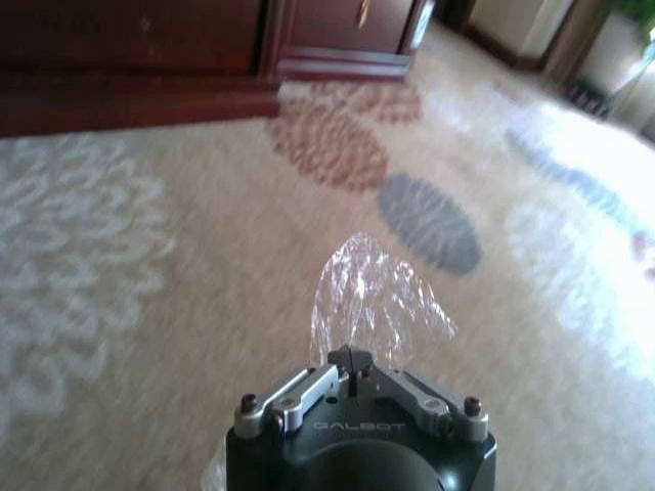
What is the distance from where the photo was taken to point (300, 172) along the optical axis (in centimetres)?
65.3

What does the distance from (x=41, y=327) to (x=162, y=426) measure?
14.5cm

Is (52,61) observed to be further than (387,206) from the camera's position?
No

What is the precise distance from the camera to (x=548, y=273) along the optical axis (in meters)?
0.750

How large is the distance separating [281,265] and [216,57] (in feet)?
1.155

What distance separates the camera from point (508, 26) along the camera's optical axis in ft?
7.213

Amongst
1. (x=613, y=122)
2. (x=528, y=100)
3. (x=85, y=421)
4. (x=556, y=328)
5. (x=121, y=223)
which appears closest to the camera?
(x=85, y=421)

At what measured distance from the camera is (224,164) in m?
0.588

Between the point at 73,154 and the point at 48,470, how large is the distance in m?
0.350

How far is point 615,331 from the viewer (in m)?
0.696

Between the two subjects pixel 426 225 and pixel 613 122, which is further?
pixel 613 122

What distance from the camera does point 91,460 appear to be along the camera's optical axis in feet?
0.922

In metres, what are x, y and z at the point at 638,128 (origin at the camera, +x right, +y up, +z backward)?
(2.295, 0.684, -2.459)

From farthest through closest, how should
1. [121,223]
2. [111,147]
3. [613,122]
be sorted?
[613,122] > [111,147] > [121,223]

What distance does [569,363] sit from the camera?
1.914ft

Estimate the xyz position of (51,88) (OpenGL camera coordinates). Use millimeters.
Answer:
(-400, 174, -474)

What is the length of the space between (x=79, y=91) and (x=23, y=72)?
61mm

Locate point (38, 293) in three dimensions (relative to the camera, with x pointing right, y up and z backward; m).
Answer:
(-0.307, -0.034, -0.347)

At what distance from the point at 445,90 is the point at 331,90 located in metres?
0.659

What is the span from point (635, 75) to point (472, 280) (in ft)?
7.539

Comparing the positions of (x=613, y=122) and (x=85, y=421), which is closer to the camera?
(x=85, y=421)

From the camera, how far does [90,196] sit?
0.445m

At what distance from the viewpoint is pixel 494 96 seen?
1605 millimetres
